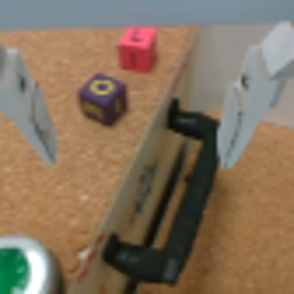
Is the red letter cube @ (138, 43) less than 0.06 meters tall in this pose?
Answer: yes
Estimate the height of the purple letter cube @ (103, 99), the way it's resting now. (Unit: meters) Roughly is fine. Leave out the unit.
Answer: 0.04
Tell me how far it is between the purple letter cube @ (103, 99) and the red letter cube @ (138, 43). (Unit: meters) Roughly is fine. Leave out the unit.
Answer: 0.09
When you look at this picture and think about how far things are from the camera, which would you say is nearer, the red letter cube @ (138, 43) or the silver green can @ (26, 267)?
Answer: silver green can
